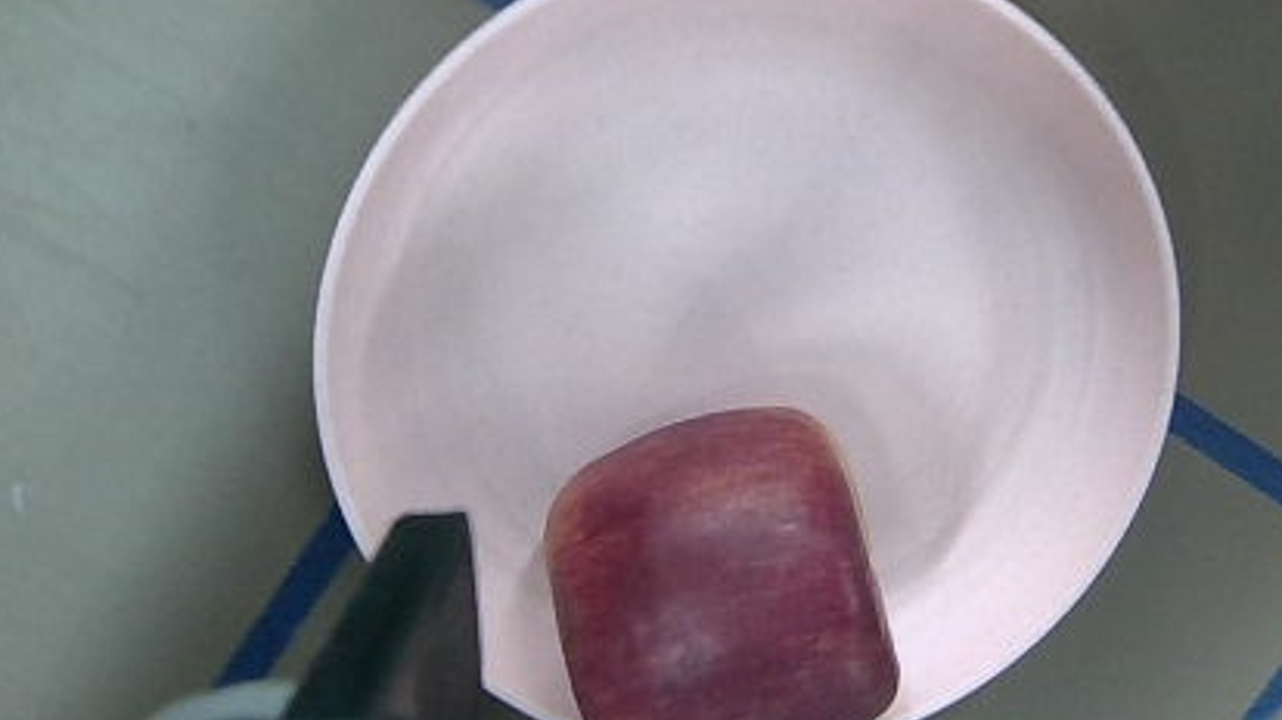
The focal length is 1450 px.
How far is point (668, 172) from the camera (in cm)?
34.1
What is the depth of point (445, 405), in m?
0.339
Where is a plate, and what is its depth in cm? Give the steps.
Pixel: (746, 166)
Opposite edges: (318, 323), (1174, 343)
Apparent size = √((1174 − 318)² + (343 − 323)²) = 856 px
True size ≈ 19.4 cm
Depth = focal length × true size / apparent size = 1450 × 19.4 / 856 = 32.9 cm
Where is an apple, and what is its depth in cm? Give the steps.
Pixel: (709, 572)
Opposite edges: (558, 635), (869, 557)
Apparent size = √((869 − 558)² + (635 − 557)²) = 321 px
True size ≈ 6.5 cm
Depth = focal length × true size / apparent size = 1450 × 6.5 / 321 = 29.4 cm
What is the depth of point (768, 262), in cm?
34.9
